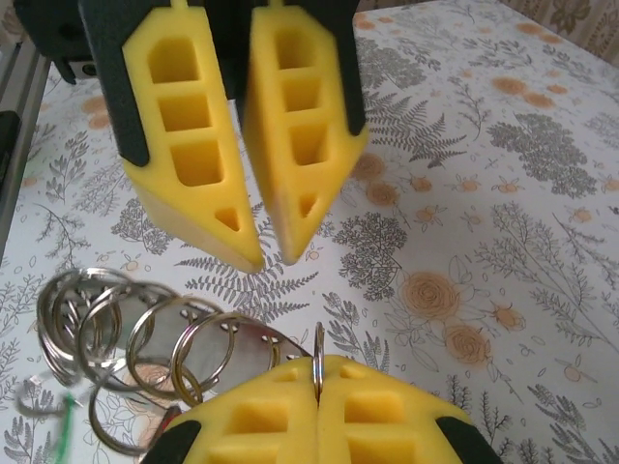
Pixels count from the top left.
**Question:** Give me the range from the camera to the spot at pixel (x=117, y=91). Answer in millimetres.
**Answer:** I'd estimate 81 mm.

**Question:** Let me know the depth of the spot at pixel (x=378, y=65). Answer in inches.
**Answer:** The spot at pixel (x=378, y=65) sits about 19.5 in away.

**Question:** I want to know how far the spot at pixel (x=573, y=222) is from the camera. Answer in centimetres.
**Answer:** Around 31.6 cm.

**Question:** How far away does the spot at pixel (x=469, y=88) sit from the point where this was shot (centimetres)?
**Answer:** The depth is 45.6 cm.

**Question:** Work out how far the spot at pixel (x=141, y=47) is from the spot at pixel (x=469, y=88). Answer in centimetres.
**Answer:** They're about 45.8 cm apart.

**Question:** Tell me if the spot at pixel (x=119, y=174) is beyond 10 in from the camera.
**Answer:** yes

